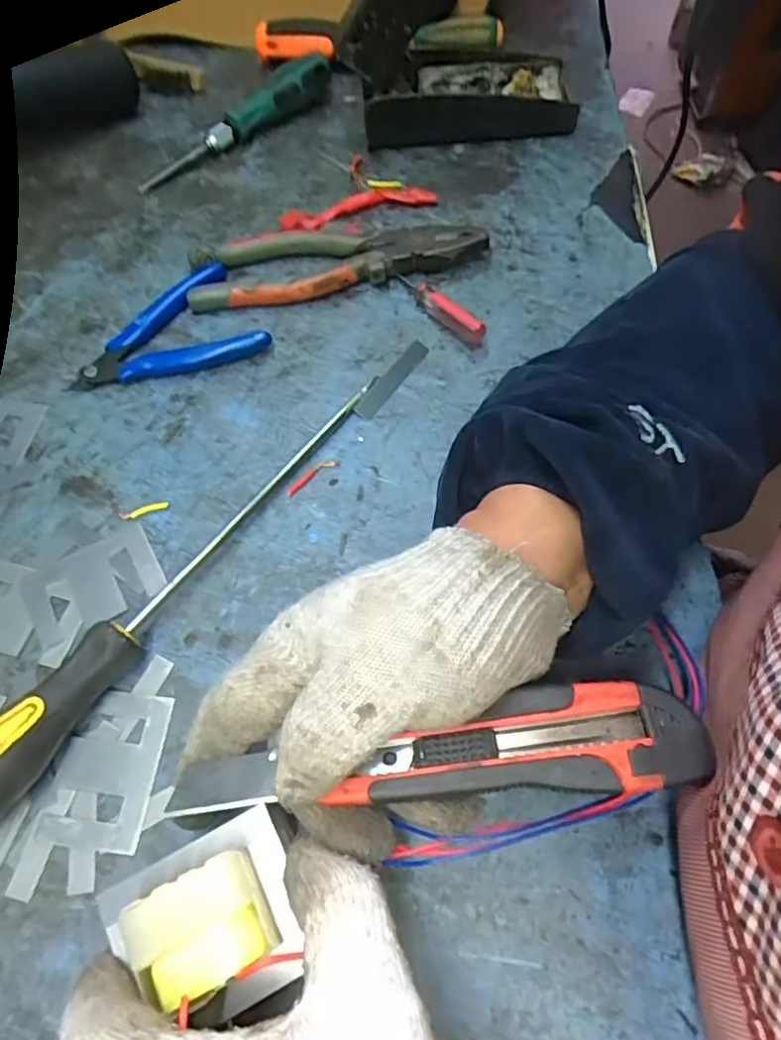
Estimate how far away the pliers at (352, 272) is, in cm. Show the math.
Edges: (188, 302), (487, 236)
Physical size parallel to the image plane ~ 20.2 cm
Size in the image = sqrt((487 - 188)**2 + (302 - 236)**2) = 306 px
Focal length ~ 630 px
Depth = focal length * physical size / size in the image = 630 * 20.2 / 306 = 41.6 cm
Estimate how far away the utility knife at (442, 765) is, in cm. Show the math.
Edges: (181, 775), (713, 752)
Physical size parallel to the image plane ~ 20.1 cm
Size in the image = sqrt((713 - 181)**2 + (775 - 752)**2) = 532 px
Depth = focal length * physical size / size in the image = 630 * 20.1 / 532 = 23.8 cm
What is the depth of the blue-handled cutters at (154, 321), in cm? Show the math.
Edges: (77, 376), (225, 277)
Physical size parallel to the image plane ~ 11.1 cm
Size in the image = sqrt((225 - 77)**2 + (376 - 277)**2) = 178 px
Depth = focal length * physical size / size in the image = 630 * 11.1 / 178 = 39.3 cm
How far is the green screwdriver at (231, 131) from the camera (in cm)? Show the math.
Edges: (138, 189), (328, 91)
Physical size parallel to the image plane ~ 16.6 cm
Size in the image = sqrt((328 - 138)**2 + (189 - 91)**2) = 214 px
Depth = focal length * physical size / size in the image = 630 * 16.6 / 214 = 48.9 cm
